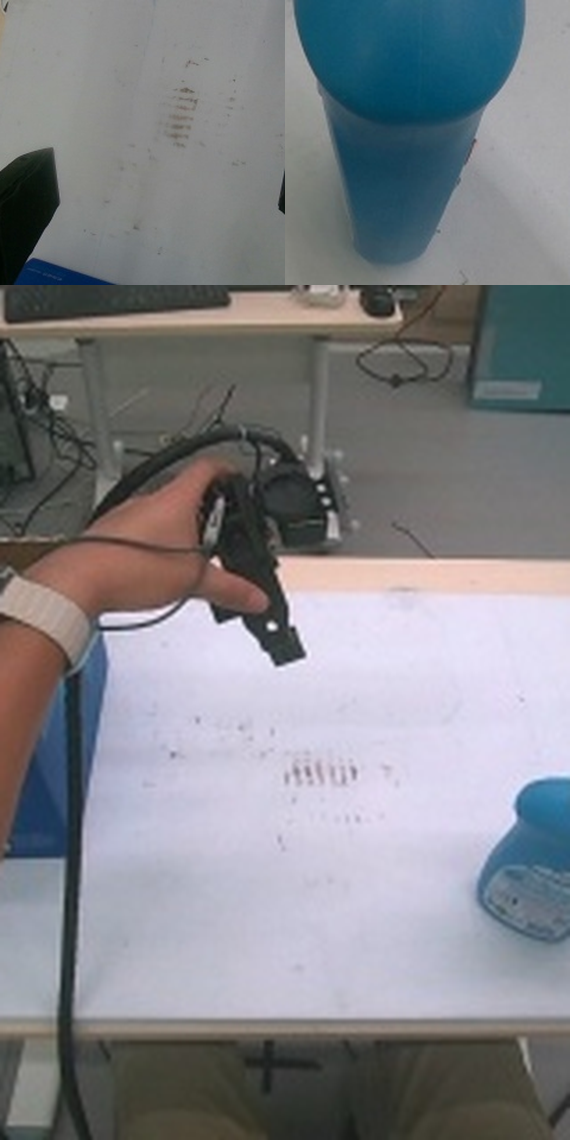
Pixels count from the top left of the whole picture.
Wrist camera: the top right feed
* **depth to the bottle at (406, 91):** 3.2 inches.
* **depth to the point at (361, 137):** 3.8 inches.
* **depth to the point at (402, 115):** 3.3 inches.
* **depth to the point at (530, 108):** 11.0 inches.
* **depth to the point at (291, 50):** 10.9 inches.
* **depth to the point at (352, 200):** 5.5 inches.
